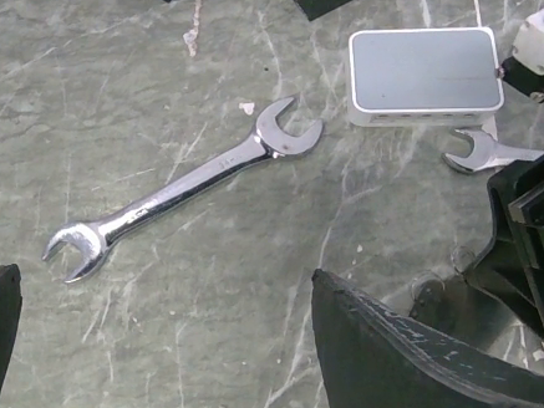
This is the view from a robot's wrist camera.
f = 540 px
Q1. Let me check the distance from the white box at (422, 76) to the spot at pixel (268, 41). Roughly is fine. Say it as you would aloud.
A1. twelve centimetres

Q2. In this picture, how far from the camera is the white box at (422, 76)? Roughly is fine. Say it as you would aloud.
A2. forty-one centimetres

Q3. I want to know how far the table at (34, 101) is from the camera. Roughly is fine. Say it as you would aloud.
A3. forty-two centimetres

Q4. Is the gap between the camera and the spanner at (183, 192) smaller than 100 centimetres?
A4. yep

Q5. Estimate depth: the spot at pixel (408, 143). Roughly is fine. Say it as you would aloud.
A5. forty-one centimetres

Q6. Depth to the spot at pixel (28, 234), please. Roughly is fine. Say it as you would aloud.
A6. thirty-eight centimetres

Q7. Checking: how far is the spot at pixel (380, 248) from the spanner at (183, 192)? Roughly is fine. Say it as you would aloud.
A7. fourteen centimetres

Q8. Let me know the depth of the spot at pixel (268, 41). Roughly is fine. Say it as you would aloud.
A8. forty-four centimetres

